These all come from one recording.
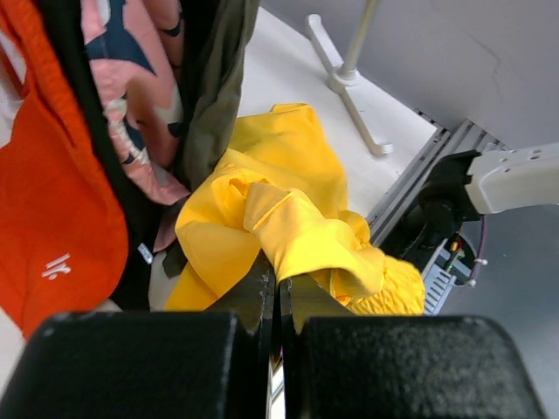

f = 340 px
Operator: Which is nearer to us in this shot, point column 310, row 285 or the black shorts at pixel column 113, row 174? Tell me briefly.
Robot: Point column 310, row 285.
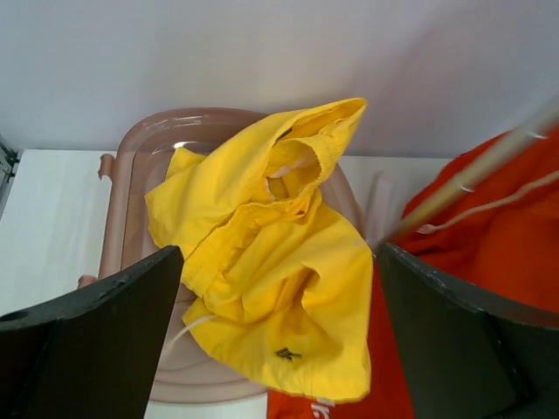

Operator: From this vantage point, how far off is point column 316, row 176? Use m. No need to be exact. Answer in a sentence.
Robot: Its depth is about 0.50 m.
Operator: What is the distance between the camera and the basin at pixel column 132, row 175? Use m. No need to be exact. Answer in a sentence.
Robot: Its depth is about 0.49 m.
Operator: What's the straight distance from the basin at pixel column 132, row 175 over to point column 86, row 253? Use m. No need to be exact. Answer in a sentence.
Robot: My estimate is 0.14 m.
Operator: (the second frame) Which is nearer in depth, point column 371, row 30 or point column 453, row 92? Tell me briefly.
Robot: Going with point column 371, row 30.
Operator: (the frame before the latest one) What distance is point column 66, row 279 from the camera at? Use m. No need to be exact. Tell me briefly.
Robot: 0.37 m from the camera.
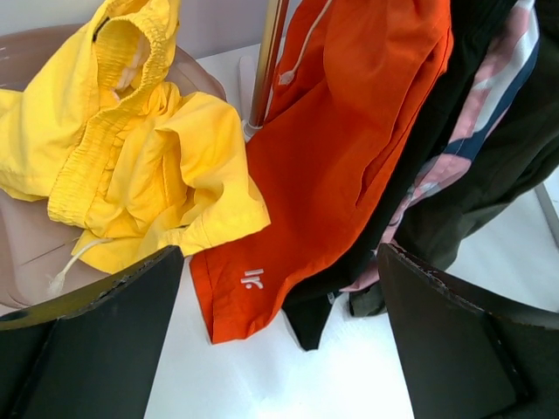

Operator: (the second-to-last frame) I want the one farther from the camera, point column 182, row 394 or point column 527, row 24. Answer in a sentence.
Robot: Point column 527, row 24 is farther.
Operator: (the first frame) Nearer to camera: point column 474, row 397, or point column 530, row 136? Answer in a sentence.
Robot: It looks like point column 474, row 397 is nearer.
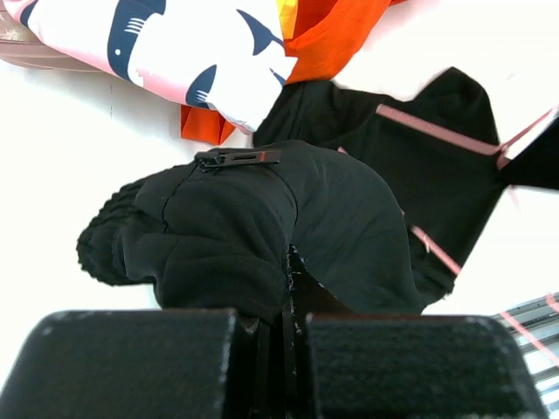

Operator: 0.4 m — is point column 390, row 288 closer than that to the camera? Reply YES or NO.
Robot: YES
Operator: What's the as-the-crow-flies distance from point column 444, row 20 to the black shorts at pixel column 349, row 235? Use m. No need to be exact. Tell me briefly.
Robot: About 0.43 m.
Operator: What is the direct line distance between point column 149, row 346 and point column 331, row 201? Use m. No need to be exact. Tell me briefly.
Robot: About 0.15 m.
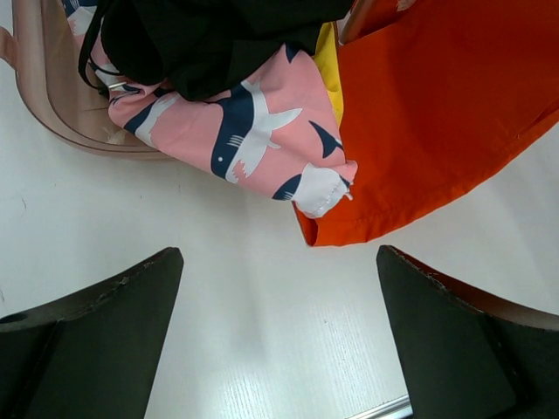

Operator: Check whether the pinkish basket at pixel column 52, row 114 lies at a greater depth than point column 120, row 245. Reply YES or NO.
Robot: NO
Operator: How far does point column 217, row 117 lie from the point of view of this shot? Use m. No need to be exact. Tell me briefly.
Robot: 0.30 m or so.
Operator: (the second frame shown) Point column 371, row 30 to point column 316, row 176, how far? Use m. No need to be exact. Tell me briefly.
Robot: Looks like 0.21 m.
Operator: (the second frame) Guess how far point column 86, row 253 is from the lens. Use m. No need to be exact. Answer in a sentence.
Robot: The camera is 0.51 m from point column 86, row 253.
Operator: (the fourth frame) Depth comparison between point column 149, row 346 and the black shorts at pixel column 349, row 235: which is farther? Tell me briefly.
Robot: the black shorts at pixel column 349, row 235
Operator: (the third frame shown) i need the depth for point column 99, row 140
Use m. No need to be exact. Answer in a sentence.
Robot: The depth is 0.46 m.
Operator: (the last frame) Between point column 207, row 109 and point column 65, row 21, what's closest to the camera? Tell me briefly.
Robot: point column 207, row 109
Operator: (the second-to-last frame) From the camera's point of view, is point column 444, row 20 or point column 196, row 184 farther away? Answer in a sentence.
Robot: Point column 444, row 20 is further away.
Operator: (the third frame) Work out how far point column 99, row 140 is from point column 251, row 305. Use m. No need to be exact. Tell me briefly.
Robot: Roughly 0.30 m.
